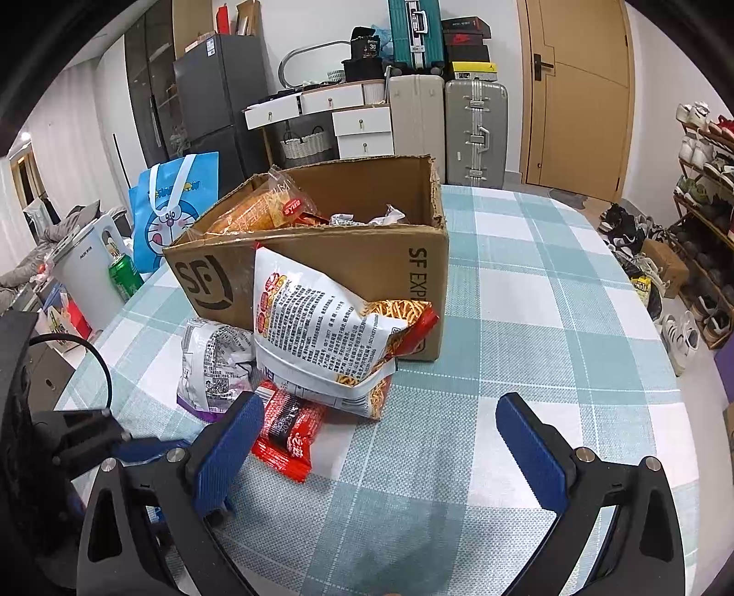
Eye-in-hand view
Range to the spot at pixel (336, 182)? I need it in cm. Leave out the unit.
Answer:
30.7
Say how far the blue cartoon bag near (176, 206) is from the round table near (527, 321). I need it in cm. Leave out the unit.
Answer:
77.2
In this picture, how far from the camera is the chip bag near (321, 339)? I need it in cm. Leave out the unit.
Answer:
14.7
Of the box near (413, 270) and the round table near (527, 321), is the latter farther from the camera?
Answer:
yep
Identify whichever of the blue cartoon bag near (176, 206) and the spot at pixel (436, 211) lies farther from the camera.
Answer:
blue cartoon bag near (176, 206)
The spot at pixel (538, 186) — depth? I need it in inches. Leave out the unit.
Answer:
79.8
